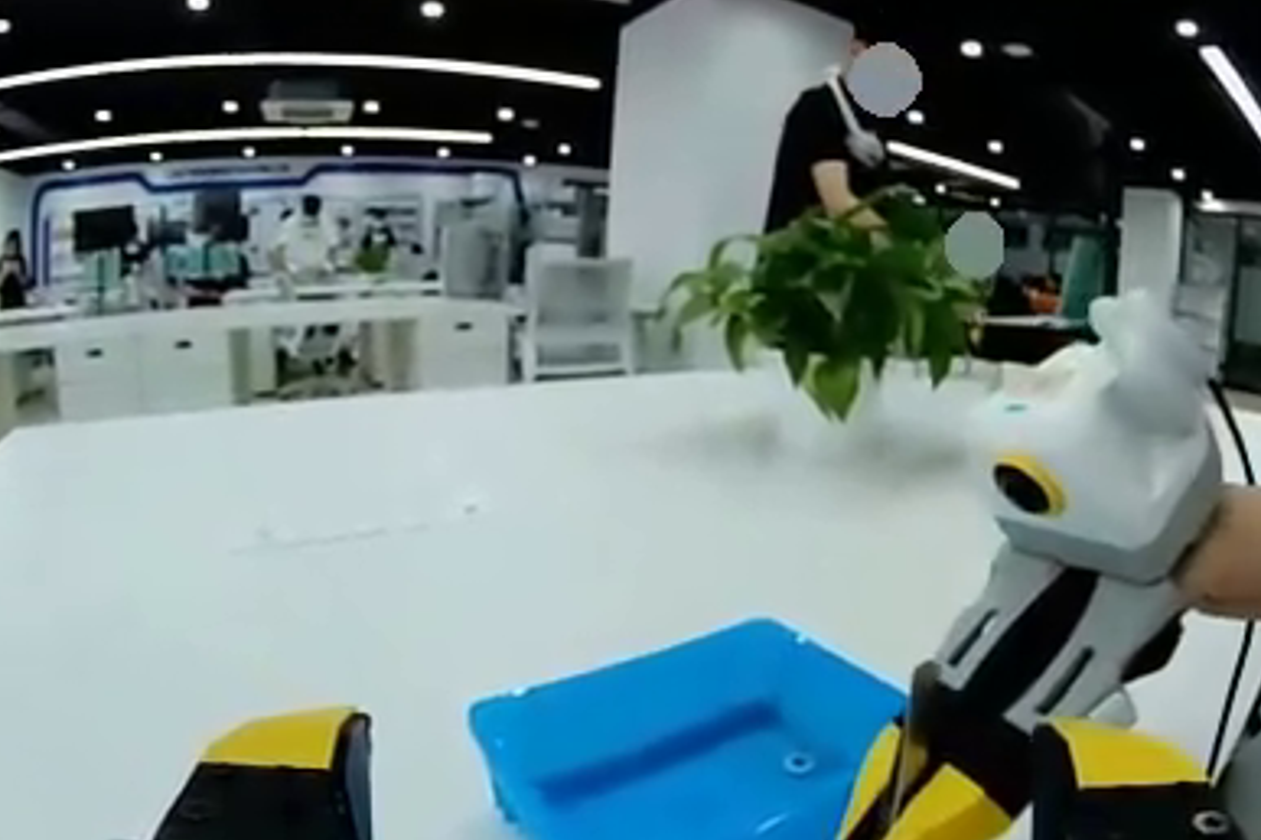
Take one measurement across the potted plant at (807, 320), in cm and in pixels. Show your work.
True span ~ 29.5 cm
Edge pixels: (726, 353), (950, 264)
Apparent span = sqrt((950 - 726)**2 + (353 - 264)**2) = 241 px
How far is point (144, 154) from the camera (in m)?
3.927
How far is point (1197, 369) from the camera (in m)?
0.170
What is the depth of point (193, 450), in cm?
69.0
